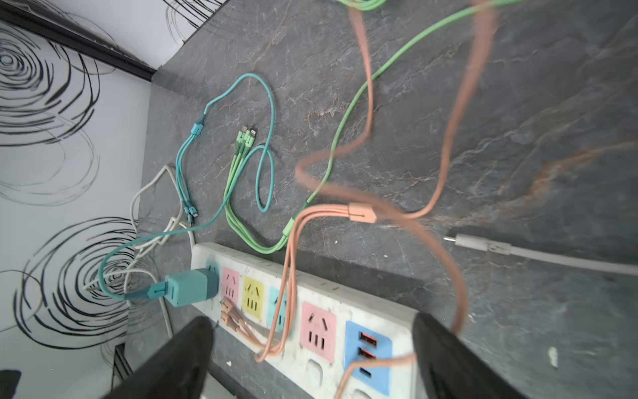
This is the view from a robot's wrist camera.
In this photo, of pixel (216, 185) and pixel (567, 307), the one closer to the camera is pixel (567, 307).
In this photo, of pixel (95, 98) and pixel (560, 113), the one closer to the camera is pixel (560, 113).
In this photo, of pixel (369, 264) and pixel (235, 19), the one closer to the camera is pixel (369, 264).
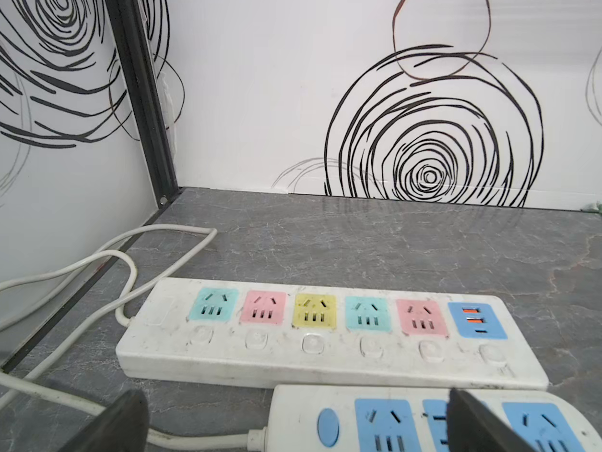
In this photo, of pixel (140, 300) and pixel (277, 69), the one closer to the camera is pixel (140, 300).
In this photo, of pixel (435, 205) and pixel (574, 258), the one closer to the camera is pixel (574, 258).
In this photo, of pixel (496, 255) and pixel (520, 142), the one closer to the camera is pixel (496, 255).
